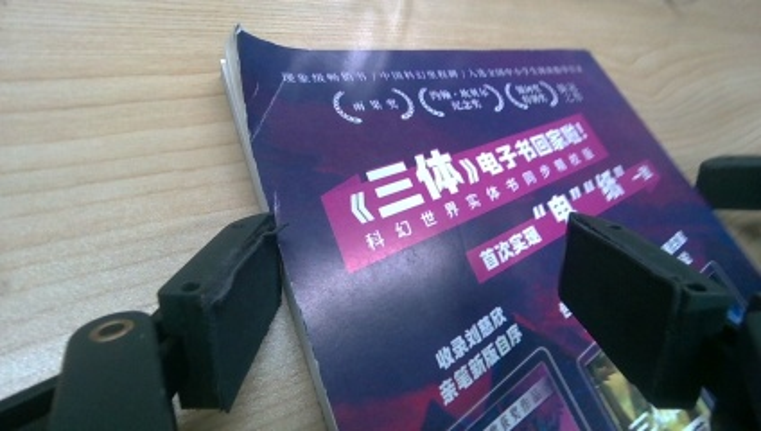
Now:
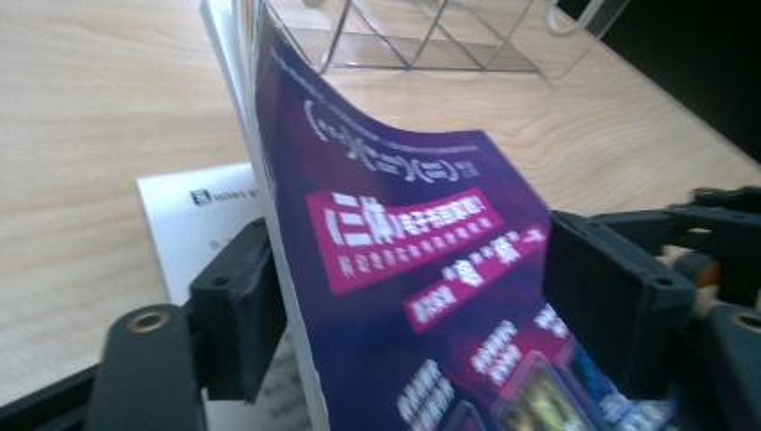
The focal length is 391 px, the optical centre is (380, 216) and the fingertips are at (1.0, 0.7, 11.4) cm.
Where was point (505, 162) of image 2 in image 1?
[613, 89]
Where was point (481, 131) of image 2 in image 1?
[588, 52]
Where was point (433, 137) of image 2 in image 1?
[533, 55]
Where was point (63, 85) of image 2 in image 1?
out of view
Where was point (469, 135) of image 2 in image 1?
[574, 55]
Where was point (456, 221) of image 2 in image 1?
[553, 152]
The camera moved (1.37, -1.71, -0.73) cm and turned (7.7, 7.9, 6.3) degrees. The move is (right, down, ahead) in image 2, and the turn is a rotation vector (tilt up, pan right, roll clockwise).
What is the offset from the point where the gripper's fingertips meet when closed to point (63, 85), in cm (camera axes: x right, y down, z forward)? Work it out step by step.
In image 1: out of view, so can't triangulate
Depth ≈ 15.6 cm
Right of the camera ≈ -12.8 cm
Down from the camera ≈ -5.3 cm
From the fingertips = (right, down, depth) - fingertips = (-12.8, -5.3, 15.6) - (1.0, 0.7, 11.4) = (-13.8, -6.0, 4.2) cm
If I closed now, would that point be between the fingertips? no
